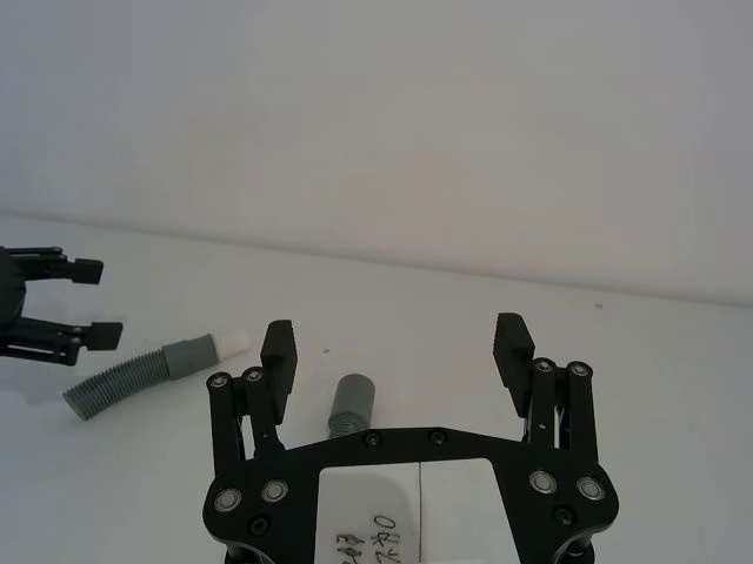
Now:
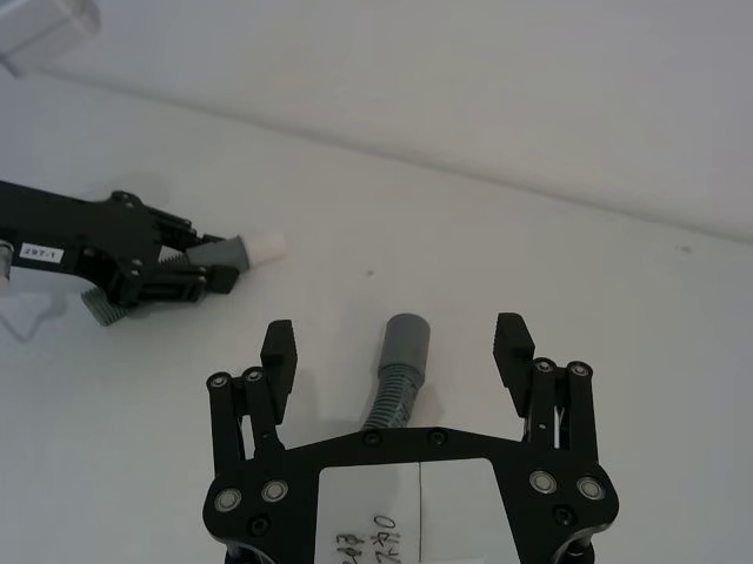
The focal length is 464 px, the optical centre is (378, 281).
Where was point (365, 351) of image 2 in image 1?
[321, 416]
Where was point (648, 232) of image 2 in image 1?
[561, 293]
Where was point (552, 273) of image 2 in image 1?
[482, 335]
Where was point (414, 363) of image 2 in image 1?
[361, 413]
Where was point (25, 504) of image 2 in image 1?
out of view
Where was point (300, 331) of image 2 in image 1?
hidden
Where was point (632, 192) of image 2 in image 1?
[542, 263]
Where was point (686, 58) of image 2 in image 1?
[550, 156]
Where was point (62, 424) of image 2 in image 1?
[43, 510]
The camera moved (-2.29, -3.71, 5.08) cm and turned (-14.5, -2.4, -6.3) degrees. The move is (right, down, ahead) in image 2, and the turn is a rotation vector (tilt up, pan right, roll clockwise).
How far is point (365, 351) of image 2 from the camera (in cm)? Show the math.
In image 1: (321, 416)
Lens distortion: small
Corrected for the turn = (321, 416) rotated by (14.5, 2.4, 6.3) degrees = (335, 289)
Shift in y = 289 - 351 = -62 px
Pixels from centre = 289 - 281 = 8 px
Depth = (focal length * move down - pixels from centre * move ahead) / shift = (464 * (-3.71) - 8 * 5.08) / (-62) = (-1721.44 - 40.64) / (-62) = -1762.08 / (-62) = 28.4 cm
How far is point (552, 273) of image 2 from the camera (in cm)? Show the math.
In image 1: (482, 335)
Lens distortion: small
Corrected for the turn = (482, 335) rotated by (14.5, 2.4, 6.3) degrees = (502, 229)
Shift in x = 502 - 552 = -50 px
Pixels from centre = 502 - 378 = 124 px
Depth = (focal length * move right - pixels from centre * move ahead) / shift = (464 * (-2.29) - 124 * 5.08) / (-50) = (-1062.56 - 629.92) / (-50) = -1692.48 / (-50) = 33.8 cm
